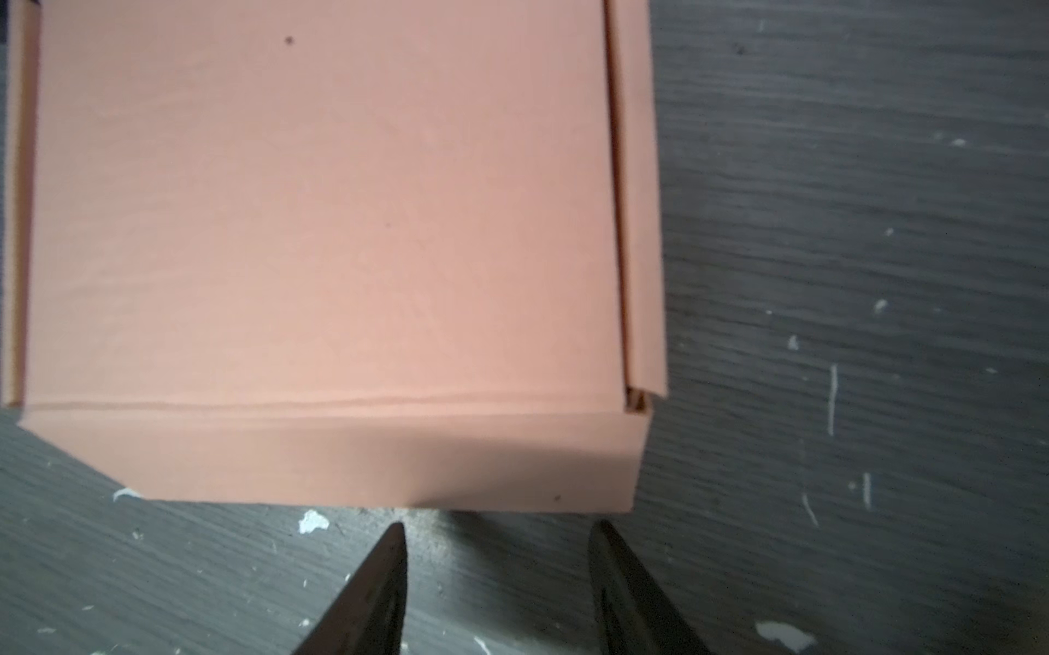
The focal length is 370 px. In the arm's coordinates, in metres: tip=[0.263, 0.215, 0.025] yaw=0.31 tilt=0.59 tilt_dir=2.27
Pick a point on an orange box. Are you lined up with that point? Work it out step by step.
Orange box: pixel (333, 267)
Where the gripper would land: (507, 518)
Offset right in the image ≈ -0.021 m
Offset up in the image ≈ 0.059 m
Image right, in the arm's axes = (cos(yaw), sin(yaw)) = (cos(0.31), sin(0.31)) = (0.952, 0.305)
Image up, in the arm's axes = (-sin(yaw), cos(yaw)) = (-0.305, 0.952)
Move = offset right * image right + offset up * image up = -0.021 * (0.952, 0.305) + 0.059 * (-0.305, 0.952) = (-0.038, 0.050) m
Target = tip + move = (0.263, 0.215) + (-0.038, 0.050) = (0.225, 0.265) m
Distance to move = sqrt((-0.038)^2 + 0.050^2) = 0.063 m
Lined up (within 0.02 m)? 0.063 >= 0.02, so no
